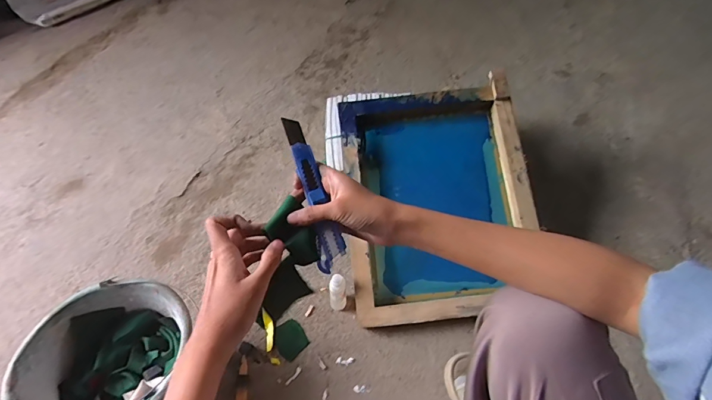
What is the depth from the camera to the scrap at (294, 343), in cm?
73.2
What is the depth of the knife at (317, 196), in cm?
38.8
